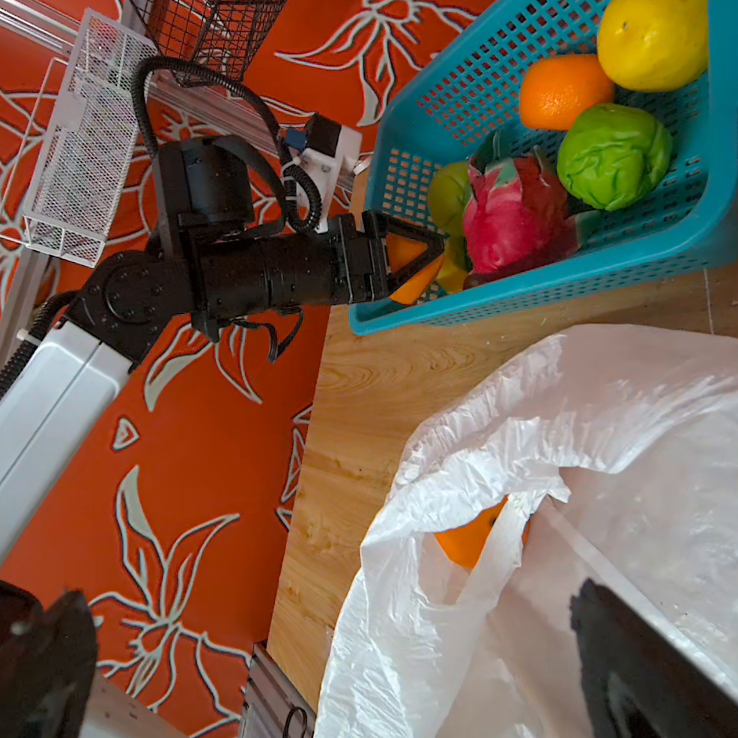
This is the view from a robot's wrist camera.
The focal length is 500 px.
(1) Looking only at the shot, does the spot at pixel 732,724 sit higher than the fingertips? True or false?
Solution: false
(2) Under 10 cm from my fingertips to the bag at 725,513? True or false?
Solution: false
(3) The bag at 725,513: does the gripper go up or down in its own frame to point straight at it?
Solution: down
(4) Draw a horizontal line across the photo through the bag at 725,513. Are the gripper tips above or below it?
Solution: below
